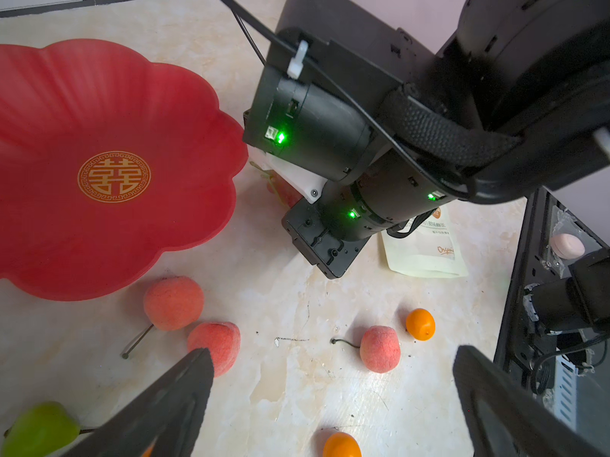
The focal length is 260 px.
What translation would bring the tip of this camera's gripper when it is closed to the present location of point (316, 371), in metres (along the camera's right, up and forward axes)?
(0.003, -0.085, 0.163)

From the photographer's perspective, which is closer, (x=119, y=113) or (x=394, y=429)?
(x=394, y=429)

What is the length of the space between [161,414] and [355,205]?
137 mm

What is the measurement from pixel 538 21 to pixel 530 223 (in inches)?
20.85

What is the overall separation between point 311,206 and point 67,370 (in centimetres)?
21.7

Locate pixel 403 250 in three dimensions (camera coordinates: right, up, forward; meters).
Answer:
(0.132, -0.026, 0.329)

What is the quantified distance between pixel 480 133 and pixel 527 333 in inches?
15.36

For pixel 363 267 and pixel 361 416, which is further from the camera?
pixel 363 267

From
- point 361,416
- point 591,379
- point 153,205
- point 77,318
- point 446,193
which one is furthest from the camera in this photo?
point 591,379

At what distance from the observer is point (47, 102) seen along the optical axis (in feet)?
0.894

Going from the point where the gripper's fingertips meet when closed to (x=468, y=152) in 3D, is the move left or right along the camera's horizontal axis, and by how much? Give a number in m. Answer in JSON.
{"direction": "right", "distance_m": 0.057}

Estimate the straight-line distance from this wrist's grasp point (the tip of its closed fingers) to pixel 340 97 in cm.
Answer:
10.1

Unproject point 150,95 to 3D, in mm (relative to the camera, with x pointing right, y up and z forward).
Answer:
(-172, 141, 301)

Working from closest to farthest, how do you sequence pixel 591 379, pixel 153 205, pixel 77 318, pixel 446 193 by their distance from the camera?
pixel 446 193 < pixel 77 318 < pixel 153 205 < pixel 591 379

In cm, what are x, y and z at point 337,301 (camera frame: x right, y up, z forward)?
(3.9, -7.7, 29.4)

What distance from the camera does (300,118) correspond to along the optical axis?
0.365ft

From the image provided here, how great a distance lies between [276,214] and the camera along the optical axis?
0.317 m

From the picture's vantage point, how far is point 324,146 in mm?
119

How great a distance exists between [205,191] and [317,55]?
215 mm

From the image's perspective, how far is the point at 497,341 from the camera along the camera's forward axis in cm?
33.2

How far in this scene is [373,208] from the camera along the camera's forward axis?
0.164 metres

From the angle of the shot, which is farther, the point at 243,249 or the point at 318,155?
the point at 243,249

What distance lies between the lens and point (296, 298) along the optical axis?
283 millimetres

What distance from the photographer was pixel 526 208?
481 millimetres

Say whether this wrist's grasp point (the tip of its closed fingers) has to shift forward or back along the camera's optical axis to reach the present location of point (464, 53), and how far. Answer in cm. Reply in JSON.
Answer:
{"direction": "forward", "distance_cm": 2.4}

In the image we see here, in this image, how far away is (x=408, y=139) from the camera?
106 millimetres

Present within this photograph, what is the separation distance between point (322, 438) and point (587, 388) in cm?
40.3
